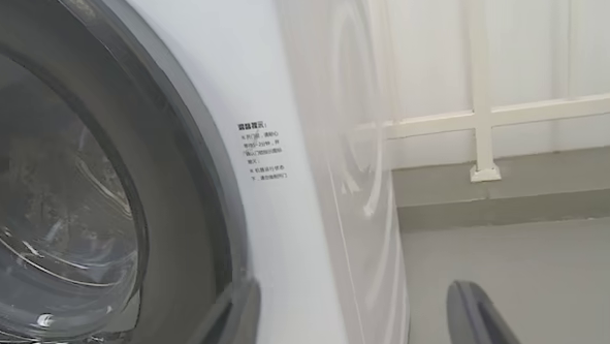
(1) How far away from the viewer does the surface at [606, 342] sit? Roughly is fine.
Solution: Approx. 743 mm
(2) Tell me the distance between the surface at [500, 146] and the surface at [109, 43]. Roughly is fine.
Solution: Approx. 1107 mm
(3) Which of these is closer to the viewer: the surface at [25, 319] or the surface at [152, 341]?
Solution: The surface at [152, 341]
